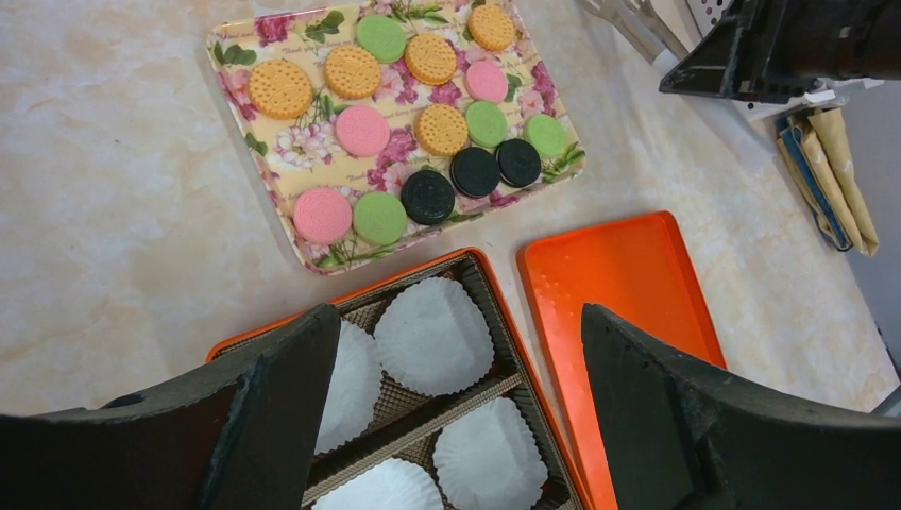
### If the photo were cut along a vertical line running between the orange cookie near x=279, y=85 and the black cookie near x=426, y=193, which piece would hold the orange cookie near x=279, y=85, the right or left one?
left

### If the arm must stay on the far side of the orange cookie near x=279, y=85 from the black cookie near x=426, y=193, which side of the orange cookie near x=279, y=85 should it be on, left or right?
left

### Which side border of the image, right or left, has more space between it and the floral tray near x=302, y=159?
right

